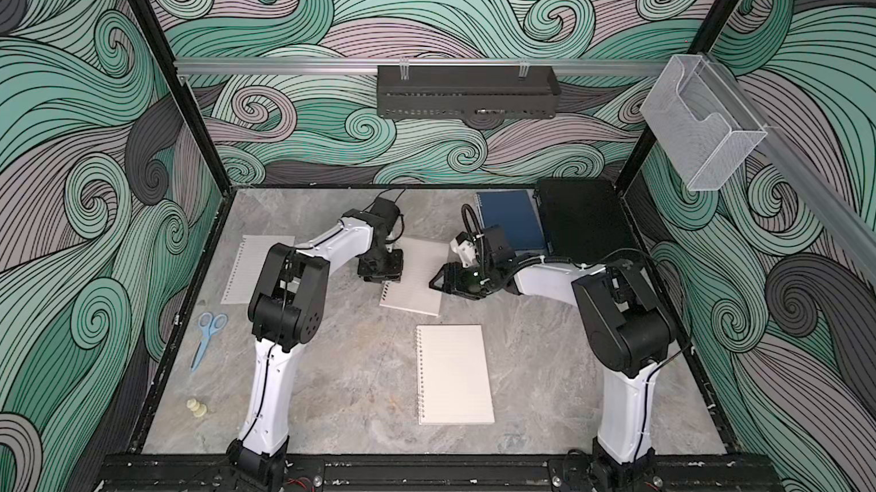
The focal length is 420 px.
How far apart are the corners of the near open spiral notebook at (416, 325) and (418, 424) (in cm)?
20.2
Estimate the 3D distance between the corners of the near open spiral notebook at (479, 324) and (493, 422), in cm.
20.2
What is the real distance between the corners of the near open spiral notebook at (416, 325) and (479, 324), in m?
0.14
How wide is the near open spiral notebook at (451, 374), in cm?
15.0
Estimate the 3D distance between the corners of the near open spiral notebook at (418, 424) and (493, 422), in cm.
14.8
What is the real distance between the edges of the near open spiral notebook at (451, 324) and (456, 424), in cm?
20.6
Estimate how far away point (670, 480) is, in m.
0.76
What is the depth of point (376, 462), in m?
0.78
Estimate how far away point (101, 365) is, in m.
0.78
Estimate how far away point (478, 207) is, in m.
1.18
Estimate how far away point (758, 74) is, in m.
0.80
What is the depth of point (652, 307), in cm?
54.8
